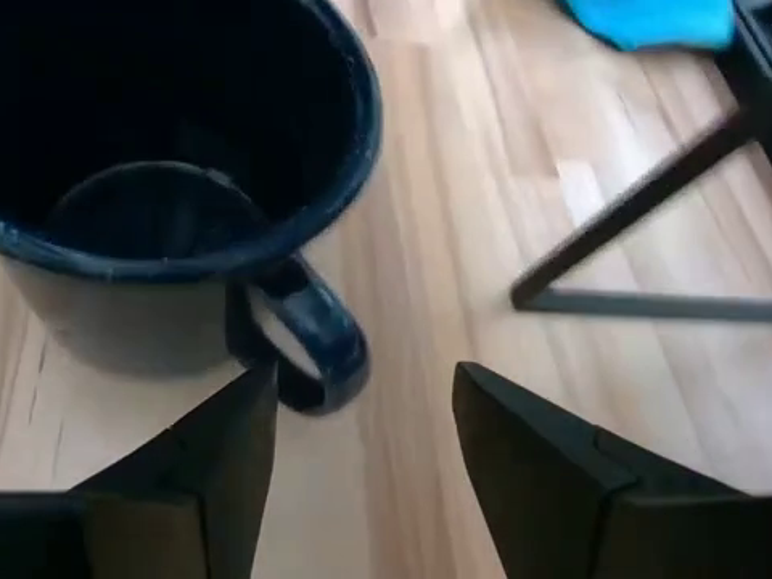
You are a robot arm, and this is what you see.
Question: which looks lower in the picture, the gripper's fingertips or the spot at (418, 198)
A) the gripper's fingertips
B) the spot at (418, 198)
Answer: A)

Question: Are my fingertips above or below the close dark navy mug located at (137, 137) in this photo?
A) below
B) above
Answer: A)

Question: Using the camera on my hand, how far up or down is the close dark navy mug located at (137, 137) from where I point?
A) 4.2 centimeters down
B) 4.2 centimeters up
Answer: B)

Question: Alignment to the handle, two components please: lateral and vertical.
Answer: 1.4 centimeters left and 1.2 centimeters up

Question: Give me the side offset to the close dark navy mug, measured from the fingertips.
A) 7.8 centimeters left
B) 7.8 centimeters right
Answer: A)

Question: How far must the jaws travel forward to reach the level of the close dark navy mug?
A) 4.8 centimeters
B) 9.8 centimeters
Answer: B)

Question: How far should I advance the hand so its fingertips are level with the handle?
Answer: 1.1 centimeters

